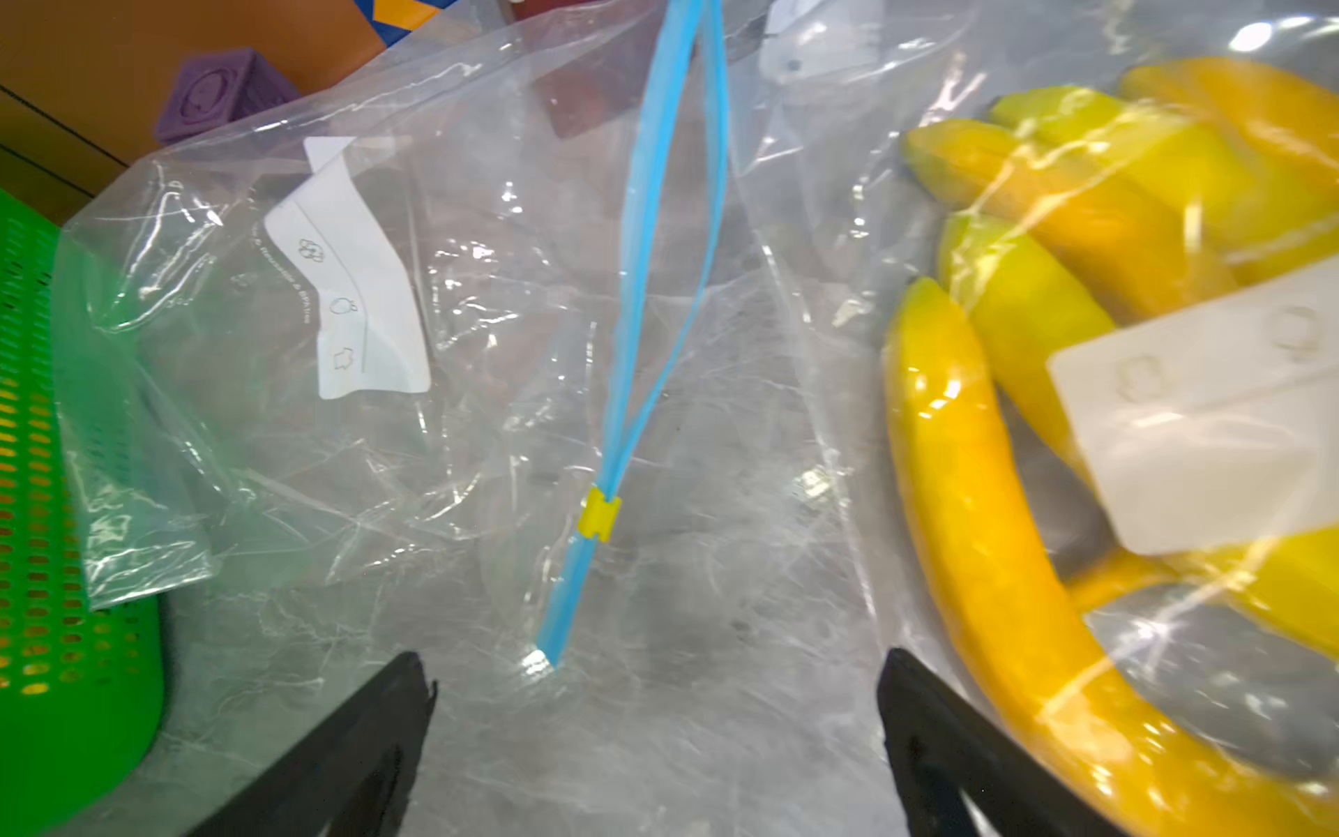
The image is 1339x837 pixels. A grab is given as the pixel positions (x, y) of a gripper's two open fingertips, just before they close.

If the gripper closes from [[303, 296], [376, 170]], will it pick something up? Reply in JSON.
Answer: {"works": true}

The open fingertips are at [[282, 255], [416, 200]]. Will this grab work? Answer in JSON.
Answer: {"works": true}

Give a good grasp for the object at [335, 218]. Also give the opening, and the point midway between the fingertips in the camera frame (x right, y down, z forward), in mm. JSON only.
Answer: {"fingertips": [[286, 277], [400, 190]], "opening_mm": 76, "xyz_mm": [-167, -88, 250]}

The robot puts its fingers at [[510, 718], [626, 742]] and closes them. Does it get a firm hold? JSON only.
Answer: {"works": false, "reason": "misses"}

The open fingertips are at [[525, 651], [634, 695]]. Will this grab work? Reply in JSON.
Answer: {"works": false, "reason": "slips"}

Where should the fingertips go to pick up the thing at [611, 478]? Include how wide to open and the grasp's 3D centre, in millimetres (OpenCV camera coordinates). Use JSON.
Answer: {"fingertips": [[563, 510], [642, 536]], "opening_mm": 38, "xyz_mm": [-24, 46, 203]}

